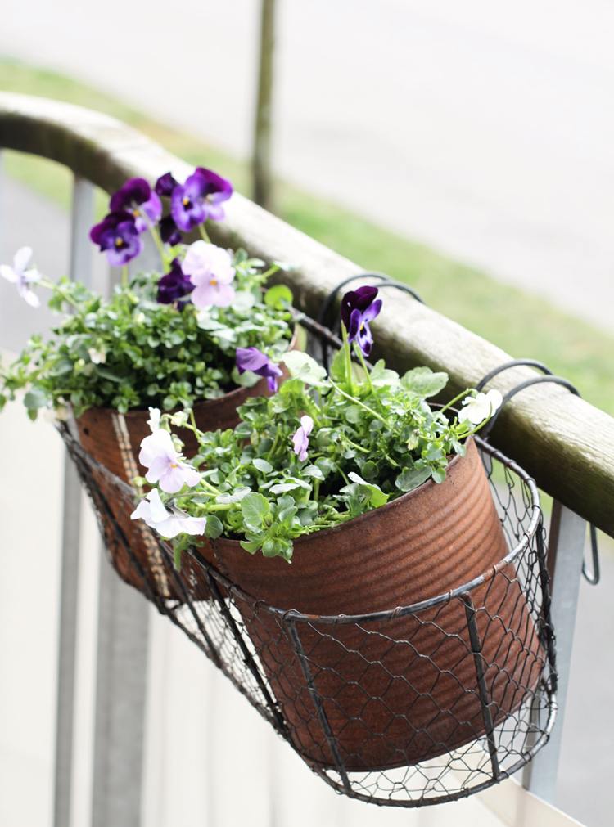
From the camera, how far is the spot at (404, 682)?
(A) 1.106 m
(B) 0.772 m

(B)

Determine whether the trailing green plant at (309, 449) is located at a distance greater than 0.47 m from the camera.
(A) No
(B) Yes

(B)

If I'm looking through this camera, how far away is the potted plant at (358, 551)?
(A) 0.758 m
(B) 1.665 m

(A)

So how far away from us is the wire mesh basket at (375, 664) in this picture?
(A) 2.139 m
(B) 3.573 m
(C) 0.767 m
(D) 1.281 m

(C)

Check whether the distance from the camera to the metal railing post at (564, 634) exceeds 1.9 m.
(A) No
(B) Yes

(A)

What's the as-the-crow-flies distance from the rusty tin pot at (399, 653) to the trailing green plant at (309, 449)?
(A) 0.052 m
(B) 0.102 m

(B)

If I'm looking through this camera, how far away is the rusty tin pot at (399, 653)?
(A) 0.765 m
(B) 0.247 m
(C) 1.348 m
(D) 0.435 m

(A)

